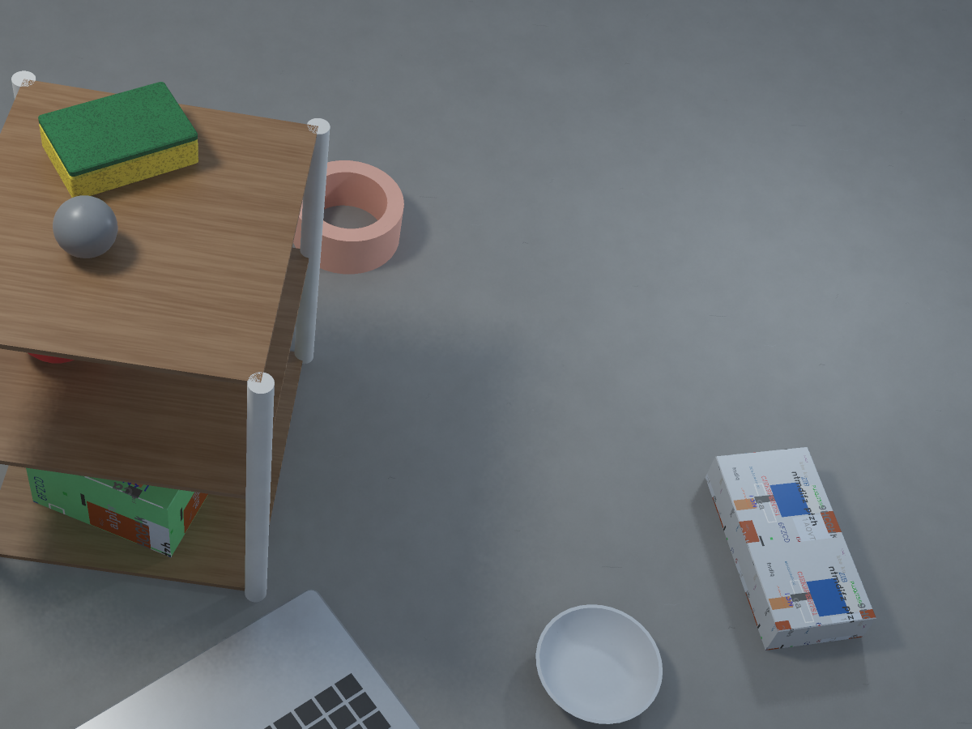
pixel [932, 313] or the ball seen at [85, 227] in front = The ball seen at [85, 227]
the bowl seen at [598, 664] range from camera = 1160 mm
line length the bowl seen at [598, 664] to the box seen at [788, 548] = 198 mm
closer to viewer pixel [554, 140] vs the box seen at [788, 548] = The box seen at [788, 548]
pixel [546, 679] compared to pixel [249, 331], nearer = Pixel [249, 331]
pixel [325, 168] distance to camera = 1113 mm
